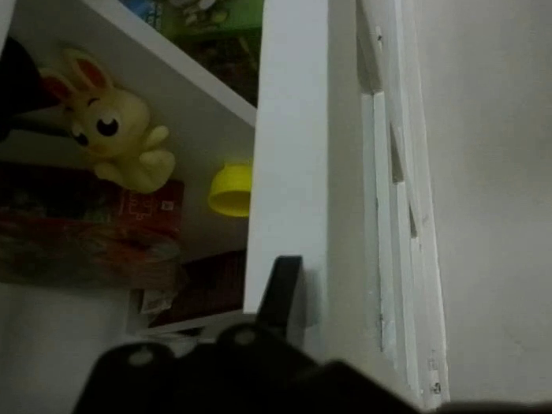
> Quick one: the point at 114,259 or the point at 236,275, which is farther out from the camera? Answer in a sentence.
It would be the point at 236,275.
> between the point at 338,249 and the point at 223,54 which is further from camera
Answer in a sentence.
The point at 223,54 is deeper.
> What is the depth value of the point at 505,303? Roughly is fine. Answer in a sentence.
It's about 0.61 metres away.
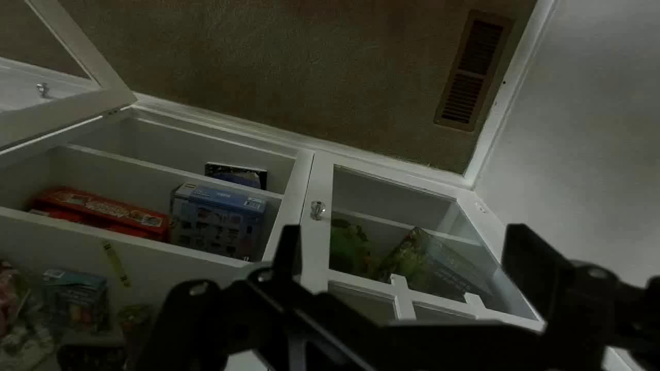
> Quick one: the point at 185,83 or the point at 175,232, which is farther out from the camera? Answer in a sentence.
It would be the point at 185,83.
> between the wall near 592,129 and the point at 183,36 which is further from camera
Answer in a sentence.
The point at 183,36 is deeper.
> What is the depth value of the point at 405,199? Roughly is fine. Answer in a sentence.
It's about 1.11 metres away.
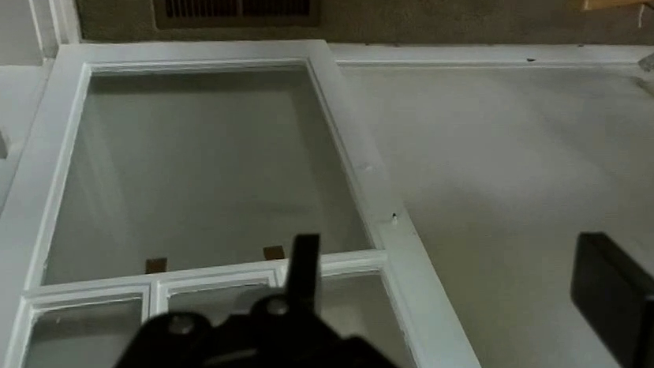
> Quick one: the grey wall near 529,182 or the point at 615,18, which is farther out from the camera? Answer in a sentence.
It would be the point at 615,18.
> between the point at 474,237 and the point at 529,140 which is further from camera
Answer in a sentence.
The point at 529,140 is deeper.
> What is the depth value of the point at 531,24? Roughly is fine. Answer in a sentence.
It's about 1.31 metres away.
